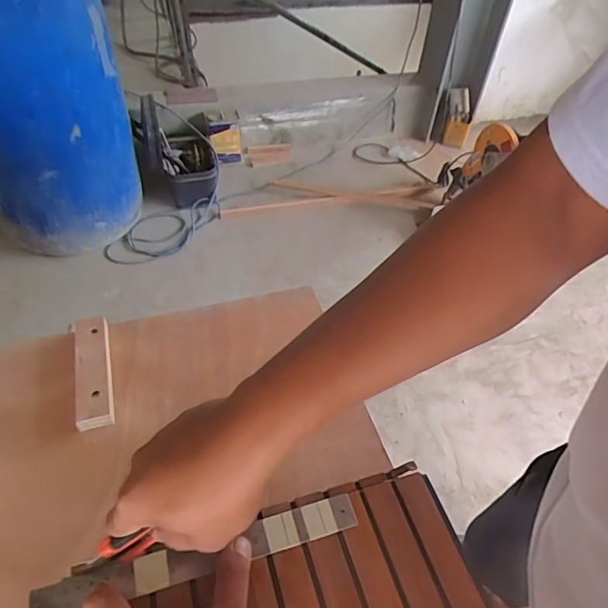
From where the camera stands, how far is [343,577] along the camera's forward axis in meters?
0.377

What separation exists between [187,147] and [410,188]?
3.578 feet

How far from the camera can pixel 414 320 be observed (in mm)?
302

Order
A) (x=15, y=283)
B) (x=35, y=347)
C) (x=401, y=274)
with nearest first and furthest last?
(x=401, y=274) < (x=35, y=347) < (x=15, y=283)

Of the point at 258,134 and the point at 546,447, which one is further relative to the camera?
the point at 258,134

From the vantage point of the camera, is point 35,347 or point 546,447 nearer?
point 35,347

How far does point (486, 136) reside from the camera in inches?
77.15

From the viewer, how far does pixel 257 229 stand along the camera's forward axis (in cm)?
210.4

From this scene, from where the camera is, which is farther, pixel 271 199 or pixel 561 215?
pixel 271 199

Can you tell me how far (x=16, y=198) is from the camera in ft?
5.721

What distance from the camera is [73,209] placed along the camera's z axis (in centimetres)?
181.3

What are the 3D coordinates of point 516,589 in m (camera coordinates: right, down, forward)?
(0.341, 0.458, 0.777)

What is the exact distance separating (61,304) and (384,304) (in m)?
1.746

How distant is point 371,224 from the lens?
7.185 feet

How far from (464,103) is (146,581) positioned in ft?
9.157

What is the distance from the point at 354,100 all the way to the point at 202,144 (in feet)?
2.864

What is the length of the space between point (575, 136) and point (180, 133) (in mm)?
2268

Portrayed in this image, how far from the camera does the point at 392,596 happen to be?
1.196 feet

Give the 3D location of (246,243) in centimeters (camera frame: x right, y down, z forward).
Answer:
(-24.3, -25.3, 203.8)

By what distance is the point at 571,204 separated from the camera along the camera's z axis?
0.940ft

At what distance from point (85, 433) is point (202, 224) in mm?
1716

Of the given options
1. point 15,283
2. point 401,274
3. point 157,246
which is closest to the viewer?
point 401,274

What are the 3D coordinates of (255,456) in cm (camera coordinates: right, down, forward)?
(-2.8, 9.0, 28.4)
